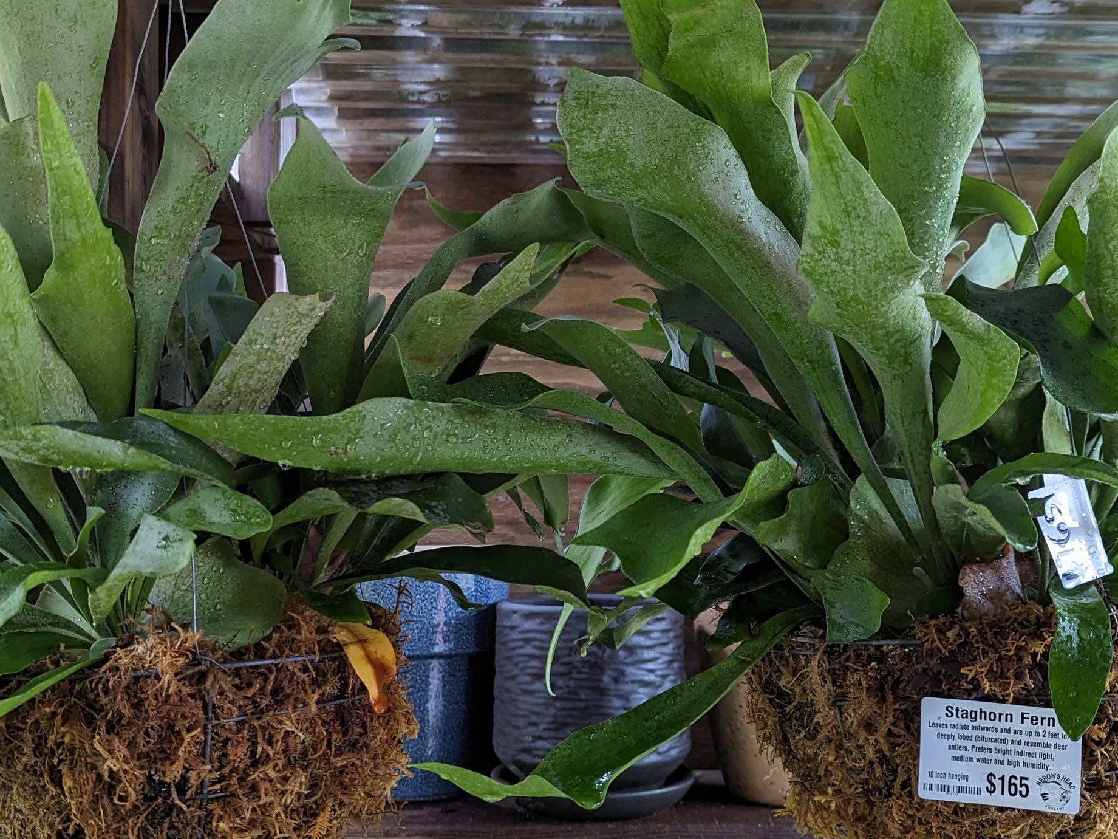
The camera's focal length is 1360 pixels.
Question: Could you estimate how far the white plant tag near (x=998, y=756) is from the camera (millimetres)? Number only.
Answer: 850

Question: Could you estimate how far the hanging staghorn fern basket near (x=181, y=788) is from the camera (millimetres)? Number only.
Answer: 847

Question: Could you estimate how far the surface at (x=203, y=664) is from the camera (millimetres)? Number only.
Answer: 841

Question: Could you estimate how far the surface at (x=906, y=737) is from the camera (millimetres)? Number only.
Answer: 879

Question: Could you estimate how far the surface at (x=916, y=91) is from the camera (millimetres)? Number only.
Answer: 830

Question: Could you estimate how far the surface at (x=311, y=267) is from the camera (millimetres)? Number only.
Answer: 882

